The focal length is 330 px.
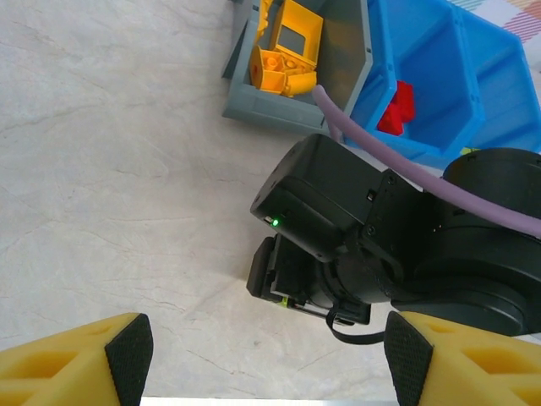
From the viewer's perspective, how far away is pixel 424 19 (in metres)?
0.512

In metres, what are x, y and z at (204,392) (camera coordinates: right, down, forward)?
(-0.060, 0.184, 0.321)

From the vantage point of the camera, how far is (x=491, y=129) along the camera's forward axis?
569mm

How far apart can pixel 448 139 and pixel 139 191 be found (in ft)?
1.369

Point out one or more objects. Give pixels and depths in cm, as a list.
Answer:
- grey bin (338, 76): 43.4 cm
- blue bin (439, 51): 51.0 cm

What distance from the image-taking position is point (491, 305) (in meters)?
0.133

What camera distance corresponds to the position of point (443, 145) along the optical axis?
47.3 centimetres

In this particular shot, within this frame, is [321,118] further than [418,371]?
Yes

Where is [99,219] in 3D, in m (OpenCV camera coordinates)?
(-0.166, 0.015, 0.330)

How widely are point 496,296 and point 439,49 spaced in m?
0.502

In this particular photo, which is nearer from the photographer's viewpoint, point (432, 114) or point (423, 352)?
point (423, 352)

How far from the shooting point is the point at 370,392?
388 millimetres

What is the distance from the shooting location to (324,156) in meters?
0.181

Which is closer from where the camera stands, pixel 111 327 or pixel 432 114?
pixel 111 327

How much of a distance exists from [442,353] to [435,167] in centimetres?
50.6

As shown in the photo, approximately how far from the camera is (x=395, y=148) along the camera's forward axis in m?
0.458

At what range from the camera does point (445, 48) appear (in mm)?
502

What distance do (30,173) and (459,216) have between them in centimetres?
36.0
